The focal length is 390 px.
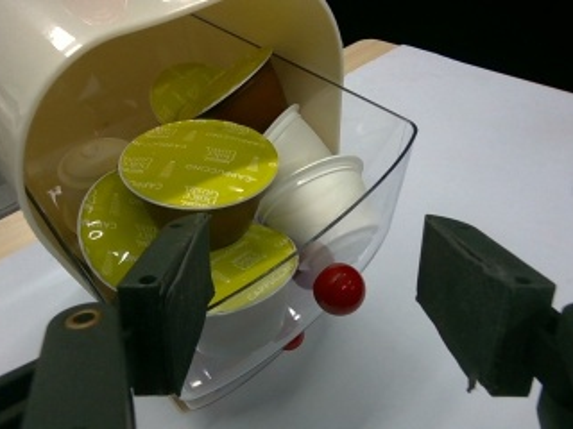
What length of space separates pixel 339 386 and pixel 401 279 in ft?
0.305

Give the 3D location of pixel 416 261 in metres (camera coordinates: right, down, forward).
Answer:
(0.099, 0.036, 0.297)

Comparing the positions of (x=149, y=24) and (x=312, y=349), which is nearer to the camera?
(x=149, y=24)

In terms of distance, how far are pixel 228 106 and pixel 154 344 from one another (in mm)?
126

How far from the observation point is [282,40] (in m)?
0.171

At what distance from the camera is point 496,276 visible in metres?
0.072

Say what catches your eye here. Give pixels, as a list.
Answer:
- capsules (199,165)

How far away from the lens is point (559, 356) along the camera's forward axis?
0.207ft

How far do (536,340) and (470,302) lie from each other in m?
0.014

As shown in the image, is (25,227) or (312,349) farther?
(25,227)

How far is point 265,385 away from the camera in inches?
9.48

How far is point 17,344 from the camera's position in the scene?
27.6 cm

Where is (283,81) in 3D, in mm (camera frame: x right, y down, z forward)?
(-1, -63, 184)

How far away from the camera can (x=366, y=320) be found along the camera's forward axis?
26.6cm

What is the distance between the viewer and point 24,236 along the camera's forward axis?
0.378m

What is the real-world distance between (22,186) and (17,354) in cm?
23.3

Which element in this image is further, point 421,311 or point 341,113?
point 421,311

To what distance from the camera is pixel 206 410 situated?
0.233 m
